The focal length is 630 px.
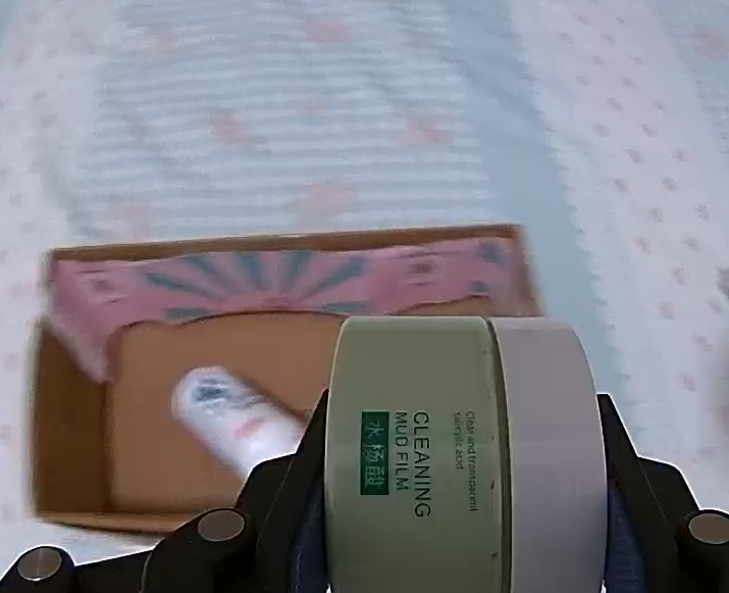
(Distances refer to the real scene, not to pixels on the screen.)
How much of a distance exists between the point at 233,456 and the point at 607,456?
312 mm

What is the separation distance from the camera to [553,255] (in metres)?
0.482

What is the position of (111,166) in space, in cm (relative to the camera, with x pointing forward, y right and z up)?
(52.4, -23.0, 11.1)

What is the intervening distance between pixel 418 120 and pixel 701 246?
0.273 metres

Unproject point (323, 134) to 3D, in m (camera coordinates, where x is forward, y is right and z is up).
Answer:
(0.533, -0.037, 0.140)

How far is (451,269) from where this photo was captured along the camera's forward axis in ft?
1.382

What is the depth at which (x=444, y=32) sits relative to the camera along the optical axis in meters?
0.580

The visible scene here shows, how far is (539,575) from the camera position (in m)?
0.088

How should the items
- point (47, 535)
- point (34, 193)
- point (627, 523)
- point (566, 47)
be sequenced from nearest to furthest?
point (627, 523), point (47, 535), point (34, 193), point (566, 47)

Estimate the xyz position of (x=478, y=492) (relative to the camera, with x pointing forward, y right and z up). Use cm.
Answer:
(8.7, 1.6, -2.9)

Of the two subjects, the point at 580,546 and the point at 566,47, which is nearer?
the point at 580,546

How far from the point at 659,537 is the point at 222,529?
0.195 ft

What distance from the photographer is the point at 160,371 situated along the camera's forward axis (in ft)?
1.469

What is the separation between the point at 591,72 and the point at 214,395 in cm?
45.6

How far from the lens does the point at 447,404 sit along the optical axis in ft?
0.309

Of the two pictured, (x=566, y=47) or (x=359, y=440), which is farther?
(x=566, y=47)

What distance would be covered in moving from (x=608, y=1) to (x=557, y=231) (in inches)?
12.22

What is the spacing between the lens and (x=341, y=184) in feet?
1.680

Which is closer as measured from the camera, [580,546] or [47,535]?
[580,546]

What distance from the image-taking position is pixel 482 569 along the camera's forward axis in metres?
0.087

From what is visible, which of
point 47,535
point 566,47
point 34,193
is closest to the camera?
point 47,535

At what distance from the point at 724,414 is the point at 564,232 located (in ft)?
0.652

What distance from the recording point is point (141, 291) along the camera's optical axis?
0.419 meters
